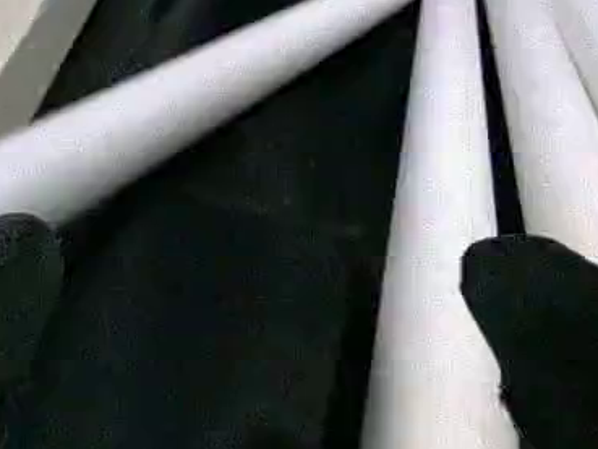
Point (x=595, y=423) is at a depth of 3.0 inches.
The estimated depth of point (x=354, y=81) from the camera is 12.6 inches.
In this photo, of point (x=354, y=410) and point (x=383, y=143), the more distant one is point (x=383, y=143).
The camera is separated from point (x=386, y=96) by 12.2 inches.
